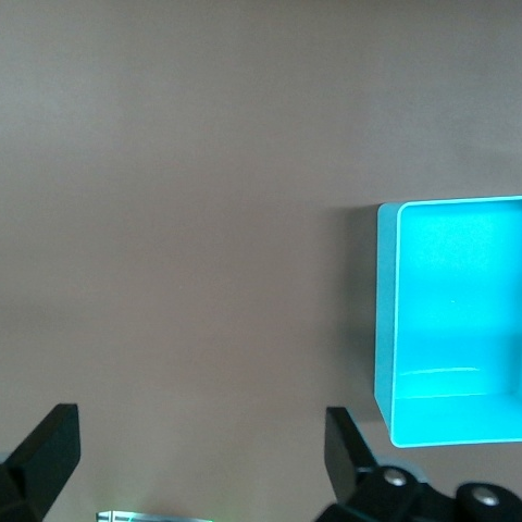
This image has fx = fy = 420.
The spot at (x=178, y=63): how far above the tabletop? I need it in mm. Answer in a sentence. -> Its height is 0 millimeters.
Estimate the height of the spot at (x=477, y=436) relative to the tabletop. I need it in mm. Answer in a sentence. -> Its height is 96 millimeters.
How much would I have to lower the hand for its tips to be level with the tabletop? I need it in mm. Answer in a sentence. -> I'd estimate 437 millimeters.
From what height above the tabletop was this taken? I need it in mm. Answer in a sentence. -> The camera is at 583 millimeters.
